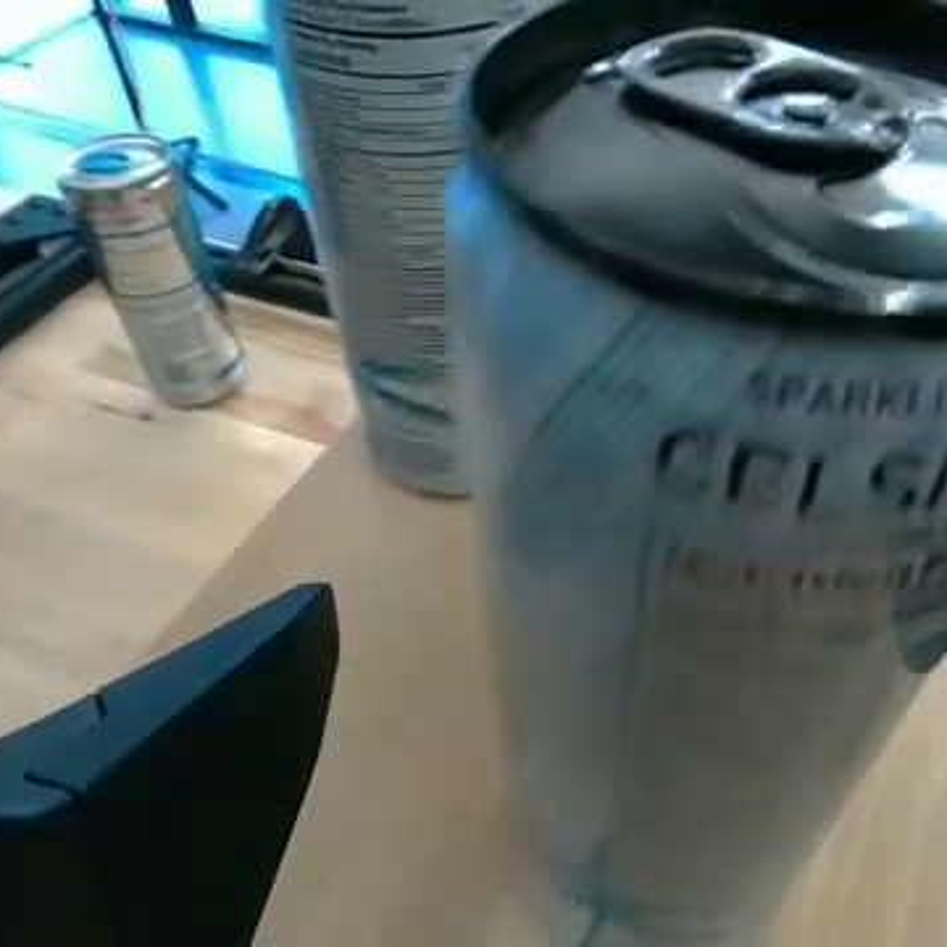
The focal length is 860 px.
<question>How broad is the small can @ column 124, row 182, in cm? Answer in JSON.</question>
<answer>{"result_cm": 4.9}</answer>
<question>What does the small can @ column 124, row 182 measure lengthwise, in cm? Answer in JSON.</question>
<answer>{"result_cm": 13.9}</answer>
<question>Which one is farther, camera-wise: the small can @ column 124, row 182 or the blue-and-silver canned beverage @ column 819, row 211? Answer in JSON.</question>
<answer>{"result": "small can"}</answer>
